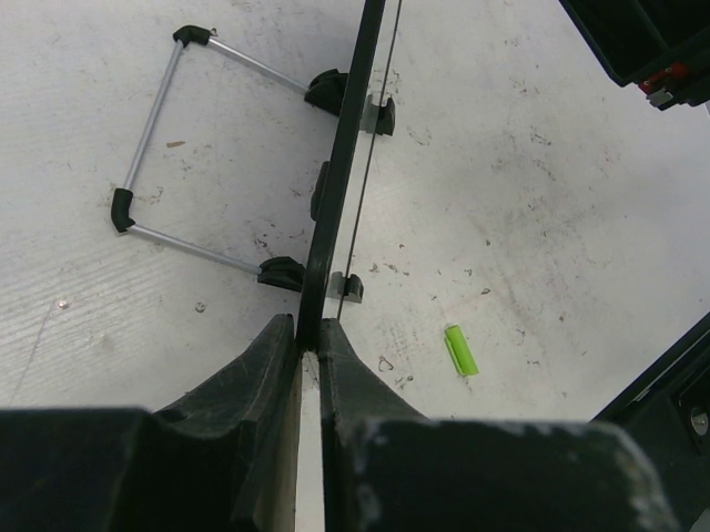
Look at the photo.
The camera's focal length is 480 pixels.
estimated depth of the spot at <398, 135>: 407 mm
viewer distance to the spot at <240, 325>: 310 mm
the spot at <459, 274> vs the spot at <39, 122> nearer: The spot at <39, 122>
